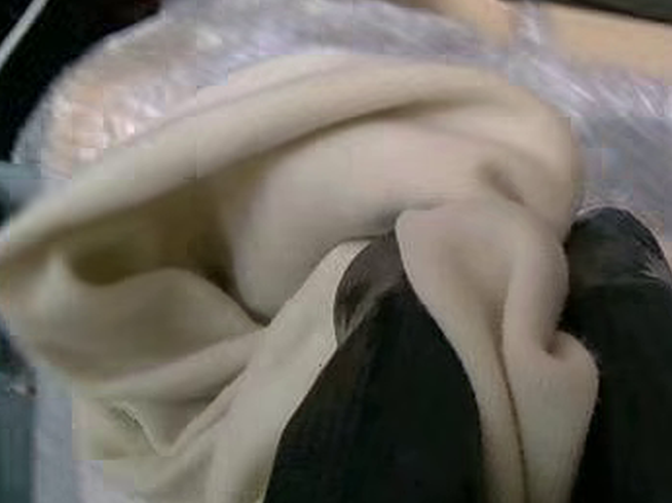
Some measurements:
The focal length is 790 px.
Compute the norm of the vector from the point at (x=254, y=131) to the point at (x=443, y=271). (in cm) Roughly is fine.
4 cm.
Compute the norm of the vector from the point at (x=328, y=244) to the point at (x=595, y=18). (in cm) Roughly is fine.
56 cm.
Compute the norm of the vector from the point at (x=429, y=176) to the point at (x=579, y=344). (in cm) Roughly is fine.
3 cm.
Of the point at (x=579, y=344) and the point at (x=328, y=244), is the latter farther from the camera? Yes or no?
Yes.
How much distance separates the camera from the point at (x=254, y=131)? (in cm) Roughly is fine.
10 cm.
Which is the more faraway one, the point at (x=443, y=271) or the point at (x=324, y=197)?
The point at (x=324, y=197).
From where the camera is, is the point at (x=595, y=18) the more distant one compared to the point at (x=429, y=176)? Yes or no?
Yes.
